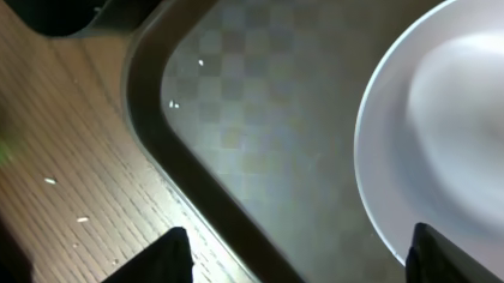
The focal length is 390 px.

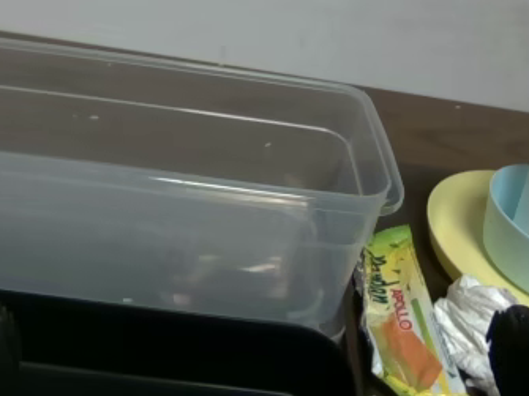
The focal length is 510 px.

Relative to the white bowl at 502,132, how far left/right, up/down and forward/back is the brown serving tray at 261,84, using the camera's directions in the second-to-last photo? Left 11.2 centimetres, up 2.4 centimetres, forward 2.0 centimetres.
